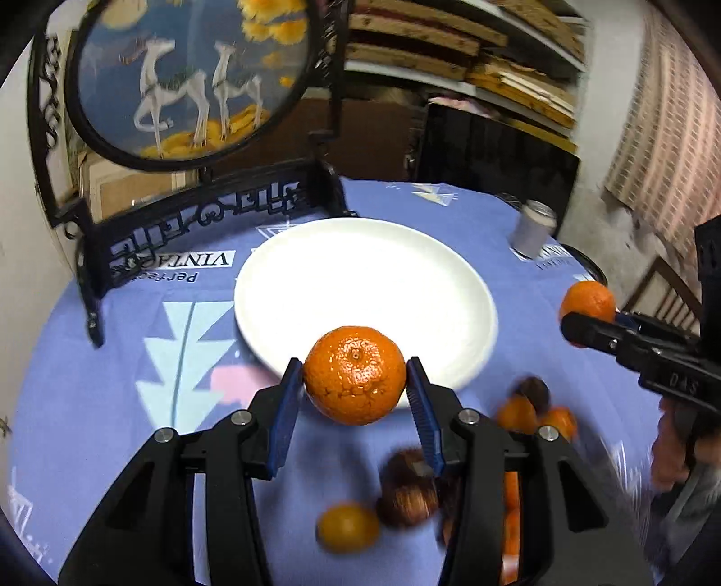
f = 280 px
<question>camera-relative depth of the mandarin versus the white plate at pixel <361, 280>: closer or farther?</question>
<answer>closer</answer>
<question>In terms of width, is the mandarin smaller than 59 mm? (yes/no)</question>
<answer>yes</answer>
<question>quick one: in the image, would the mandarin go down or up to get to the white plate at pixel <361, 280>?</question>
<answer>up</answer>
